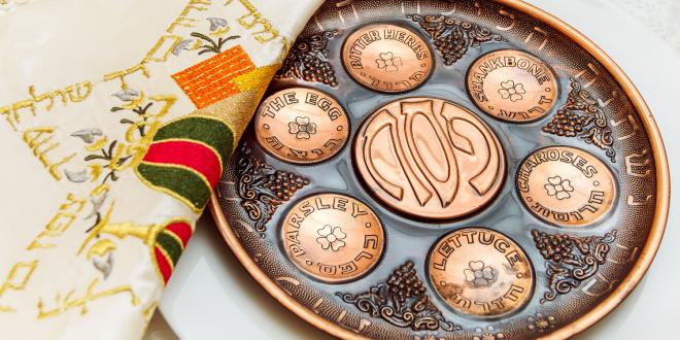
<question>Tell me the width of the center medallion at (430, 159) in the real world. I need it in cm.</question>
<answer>9.3</answer>
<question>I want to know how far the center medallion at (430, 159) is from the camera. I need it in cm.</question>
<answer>59.1</answer>
